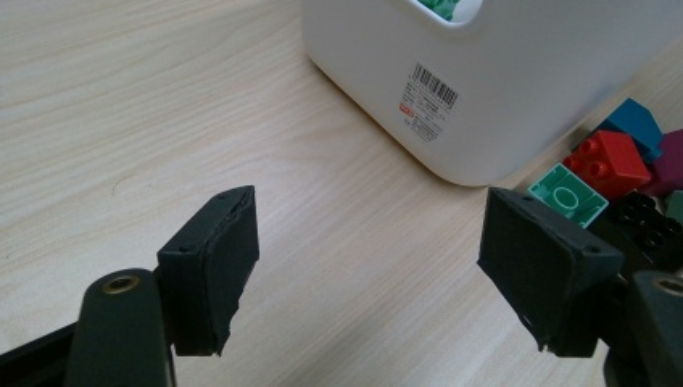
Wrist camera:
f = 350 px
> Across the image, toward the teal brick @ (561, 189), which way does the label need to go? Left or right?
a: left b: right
b: right
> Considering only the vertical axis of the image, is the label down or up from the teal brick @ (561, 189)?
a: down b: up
b: up
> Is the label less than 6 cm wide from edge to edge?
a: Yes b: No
a: Yes
